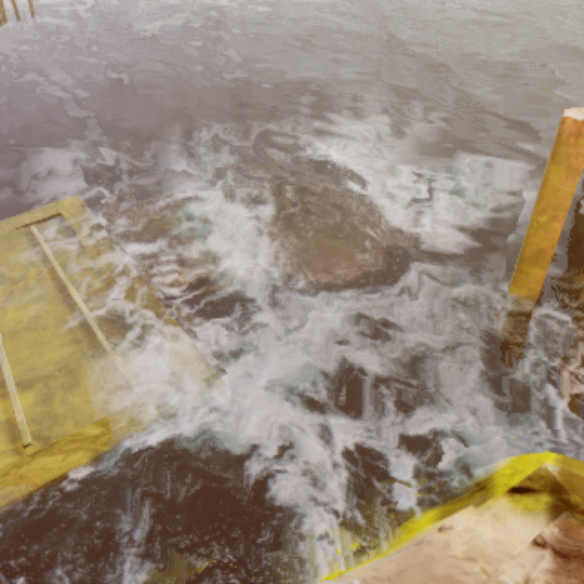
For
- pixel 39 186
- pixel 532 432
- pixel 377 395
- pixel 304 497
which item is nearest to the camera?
pixel 304 497

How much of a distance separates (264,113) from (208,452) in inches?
473

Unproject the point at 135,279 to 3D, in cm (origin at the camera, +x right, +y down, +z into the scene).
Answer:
(-281, -24, 1011)

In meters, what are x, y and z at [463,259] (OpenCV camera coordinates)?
(3.06, -0.62, 10.98)

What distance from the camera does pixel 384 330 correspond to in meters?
9.81

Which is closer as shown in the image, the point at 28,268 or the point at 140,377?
the point at 140,377

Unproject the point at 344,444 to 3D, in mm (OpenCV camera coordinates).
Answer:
(677, 2070, 8099)

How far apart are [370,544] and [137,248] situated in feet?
23.1

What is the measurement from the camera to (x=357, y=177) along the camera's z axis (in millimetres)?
13896

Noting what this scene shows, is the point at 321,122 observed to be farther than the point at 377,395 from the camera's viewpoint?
Yes

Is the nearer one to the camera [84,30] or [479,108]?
[479,108]

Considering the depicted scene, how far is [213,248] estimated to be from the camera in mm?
10915

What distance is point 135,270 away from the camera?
10346 mm

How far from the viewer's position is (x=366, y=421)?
8.39 m

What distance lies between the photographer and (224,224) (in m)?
11.8

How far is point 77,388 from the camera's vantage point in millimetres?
8014

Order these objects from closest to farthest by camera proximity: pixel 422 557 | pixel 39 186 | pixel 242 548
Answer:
pixel 422 557 → pixel 242 548 → pixel 39 186

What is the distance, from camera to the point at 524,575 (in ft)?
15.3

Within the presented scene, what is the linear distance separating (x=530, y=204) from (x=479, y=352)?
15.1ft

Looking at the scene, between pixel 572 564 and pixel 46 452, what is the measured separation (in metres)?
5.76

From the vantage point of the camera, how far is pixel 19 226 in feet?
38.3

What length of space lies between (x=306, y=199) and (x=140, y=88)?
35.0 feet

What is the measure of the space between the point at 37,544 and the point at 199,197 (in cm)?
729
